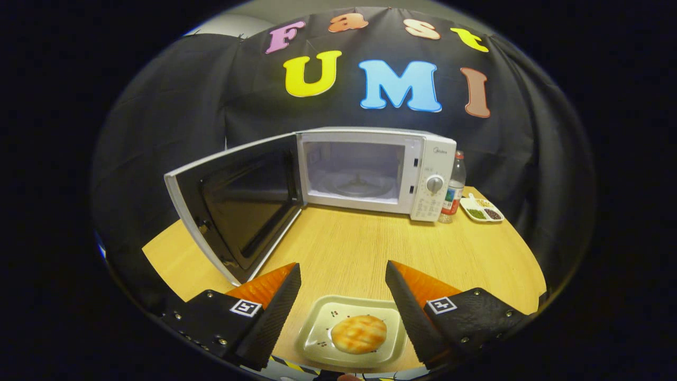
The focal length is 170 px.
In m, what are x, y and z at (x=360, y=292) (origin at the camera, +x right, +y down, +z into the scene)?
(0.030, 0.181, 0.245)

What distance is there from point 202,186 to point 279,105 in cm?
79.5

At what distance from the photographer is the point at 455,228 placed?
1.238ft

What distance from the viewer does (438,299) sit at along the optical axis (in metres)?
0.07

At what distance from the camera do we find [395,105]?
61.1 centimetres

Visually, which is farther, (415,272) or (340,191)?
(340,191)

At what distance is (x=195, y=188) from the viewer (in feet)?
0.47

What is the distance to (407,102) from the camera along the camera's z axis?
58.6cm

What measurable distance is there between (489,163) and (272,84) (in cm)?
116.8

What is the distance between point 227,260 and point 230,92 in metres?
1.12

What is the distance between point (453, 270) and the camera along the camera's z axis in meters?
0.26

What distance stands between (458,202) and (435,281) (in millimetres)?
382

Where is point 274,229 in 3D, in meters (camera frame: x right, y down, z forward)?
(-0.139, 0.074, 0.325)

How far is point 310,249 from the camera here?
13.44 inches

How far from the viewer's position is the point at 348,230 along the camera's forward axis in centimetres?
39.5

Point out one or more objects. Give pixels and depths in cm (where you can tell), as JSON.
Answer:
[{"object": "round golden bun", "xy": [359, 334]}, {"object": "bottle", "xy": [453, 188], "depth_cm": 36.9}, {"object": "wooden table", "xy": [371, 249], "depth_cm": 33.8}, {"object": "small pale square plate", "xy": [317, 333]}, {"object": "microwave", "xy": [371, 169]}]

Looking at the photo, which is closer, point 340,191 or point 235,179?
point 235,179

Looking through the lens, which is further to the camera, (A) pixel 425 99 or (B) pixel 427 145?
(A) pixel 425 99
